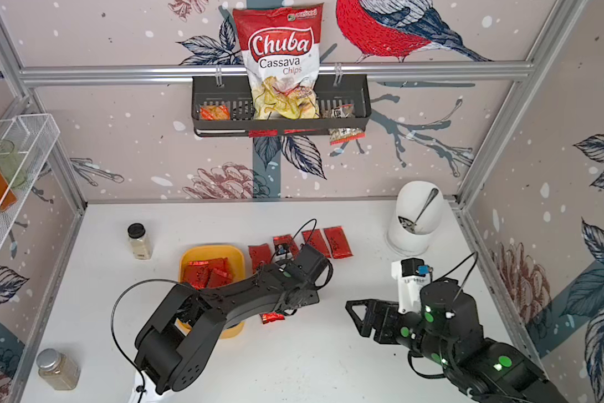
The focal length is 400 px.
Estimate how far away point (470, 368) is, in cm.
52.9
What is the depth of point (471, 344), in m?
0.555
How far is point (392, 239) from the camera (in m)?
1.083
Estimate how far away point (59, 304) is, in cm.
100.9
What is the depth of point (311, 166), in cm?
121.1
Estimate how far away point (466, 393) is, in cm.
53.2
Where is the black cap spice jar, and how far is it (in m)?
(141, 244), 1.044 m
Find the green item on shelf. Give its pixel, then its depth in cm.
(8, 161), 76.8 cm
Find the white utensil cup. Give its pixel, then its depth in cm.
(417, 215), 105.4 cm
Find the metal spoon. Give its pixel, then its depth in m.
(410, 226), 1.102 m
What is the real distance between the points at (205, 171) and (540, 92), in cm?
87.5
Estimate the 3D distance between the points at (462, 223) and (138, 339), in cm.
102.5
